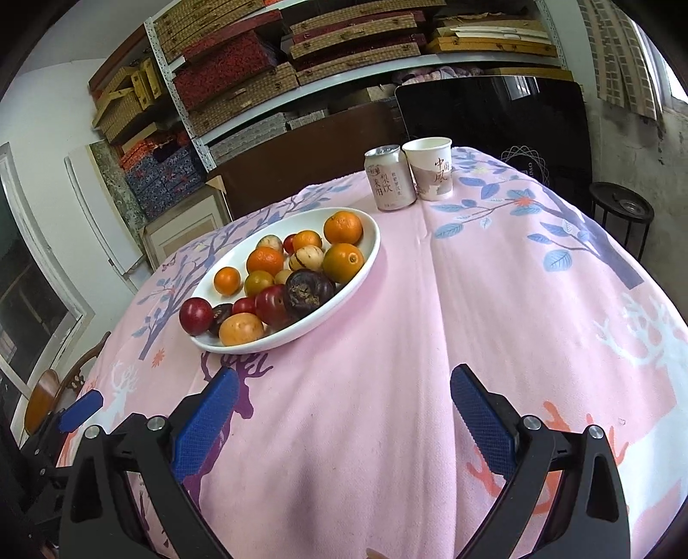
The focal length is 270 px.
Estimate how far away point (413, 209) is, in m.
0.358
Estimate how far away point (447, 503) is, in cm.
10.2
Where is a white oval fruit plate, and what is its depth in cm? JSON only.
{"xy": [311, 220], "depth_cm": 38.2}
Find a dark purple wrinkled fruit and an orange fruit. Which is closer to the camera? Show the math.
Dark purple wrinkled fruit: pixel (309, 290), depth ≈ 21.7 cm
Orange fruit: pixel (342, 228), depth ≈ 30.0 cm
Compare the depths: 21.7 < 30.0
Closer to the camera: dark purple wrinkled fruit
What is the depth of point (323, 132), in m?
0.965
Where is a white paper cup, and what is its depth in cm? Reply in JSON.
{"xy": [428, 156], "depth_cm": 30.6}
